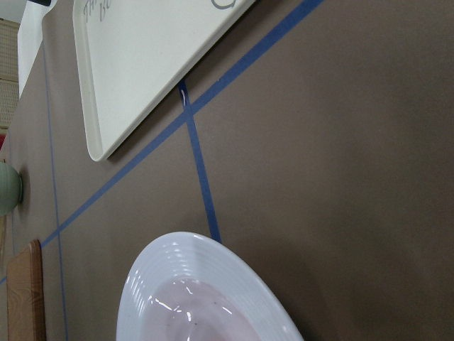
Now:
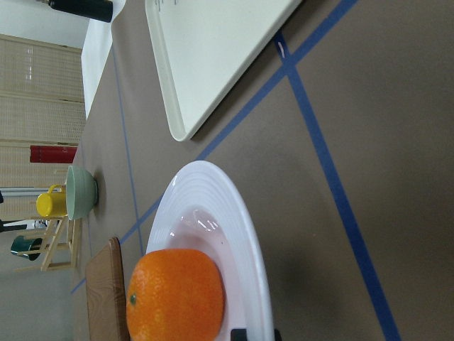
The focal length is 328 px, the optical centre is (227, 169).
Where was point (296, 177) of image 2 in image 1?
[188, 216]
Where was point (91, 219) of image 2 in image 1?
[15, 216]
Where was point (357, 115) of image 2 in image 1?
[233, 174]
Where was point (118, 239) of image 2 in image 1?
[39, 241]
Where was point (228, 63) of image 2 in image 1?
[142, 95]
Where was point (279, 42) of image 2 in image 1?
[182, 90]
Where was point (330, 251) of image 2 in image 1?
hidden
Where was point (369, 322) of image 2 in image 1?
out of view
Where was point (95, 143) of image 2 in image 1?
[22, 137]
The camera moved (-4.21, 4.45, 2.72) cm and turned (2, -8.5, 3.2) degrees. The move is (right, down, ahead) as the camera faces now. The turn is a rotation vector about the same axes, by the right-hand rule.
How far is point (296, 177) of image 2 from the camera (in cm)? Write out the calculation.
In image 1: (188, 216)
Lens distortion: small
With the camera's turn undone = (188, 216) rotated by (-2, 8.5, -3.2) degrees = (240, 228)
Disparity in x = 240 − 296 = -56 px
Pixels from centre = 240 − 227 = 13 px
Depth = (focal length × move right − pixels from centre × move ahead) / disparity = (328 × (-4.21) − 13 × 2.72) / (-56) = (-1380.88 − 35.36) / (-56) = -1416.24 / (-56) = 25.3 cm
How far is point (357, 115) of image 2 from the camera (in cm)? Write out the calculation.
In image 1: (233, 174)
Lens distortion: small
With the camera's turn undone = (233, 174) rotated by (-2, 8.5, -3.2) degrees = (283, 184)
Disparity in x = 283 − 357 = -74 px
Pixels from centre = 283 − 227 = 56 px
Depth = (focal length × move right − pixels from centre × move ahead) / disparity = (328 × (-4.21) − 56 × 2.72) / (-74) = (-1380.88 − 152.32) / (-74) = -1533.2 / (-74) = 20.7 cm
